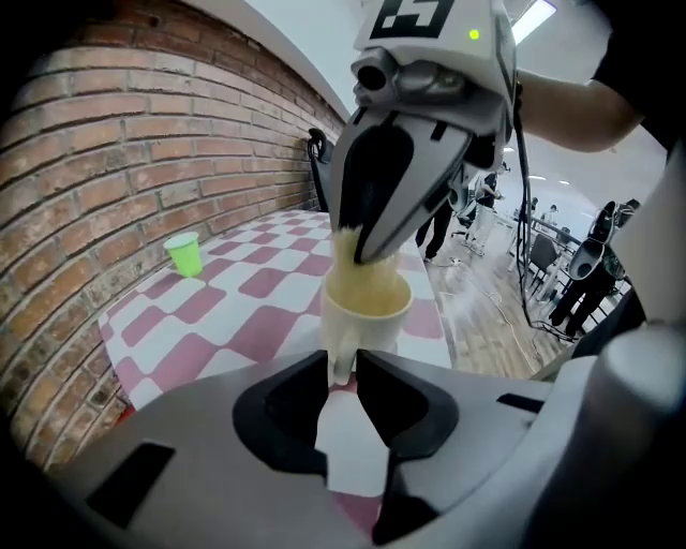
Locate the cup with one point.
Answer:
(366,312)

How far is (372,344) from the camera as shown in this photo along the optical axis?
0.141 metres

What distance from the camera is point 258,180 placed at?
56.0 cm

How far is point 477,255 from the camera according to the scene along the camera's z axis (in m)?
2.587

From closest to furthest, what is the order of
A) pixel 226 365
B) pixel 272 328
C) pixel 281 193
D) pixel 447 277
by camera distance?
1. pixel 226 365
2. pixel 272 328
3. pixel 281 193
4. pixel 447 277

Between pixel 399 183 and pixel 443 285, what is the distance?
77.63 inches

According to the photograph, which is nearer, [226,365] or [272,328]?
[226,365]

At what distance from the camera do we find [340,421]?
119 mm

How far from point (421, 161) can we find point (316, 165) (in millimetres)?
786

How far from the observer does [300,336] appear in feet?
0.647

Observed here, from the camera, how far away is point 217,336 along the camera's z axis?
0.579ft

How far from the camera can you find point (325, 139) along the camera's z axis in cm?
67.6

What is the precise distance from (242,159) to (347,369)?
0.684 m

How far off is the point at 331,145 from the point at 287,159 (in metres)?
0.339

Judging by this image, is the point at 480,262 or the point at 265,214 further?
the point at 480,262

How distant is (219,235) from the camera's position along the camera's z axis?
1.472ft

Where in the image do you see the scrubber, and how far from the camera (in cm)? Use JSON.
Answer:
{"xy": [345, 245], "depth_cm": 11.0}

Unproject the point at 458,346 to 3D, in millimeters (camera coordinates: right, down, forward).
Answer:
(881, 565, 1033)

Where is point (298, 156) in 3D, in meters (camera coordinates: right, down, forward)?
(-0.249, -0.654, 0.772)
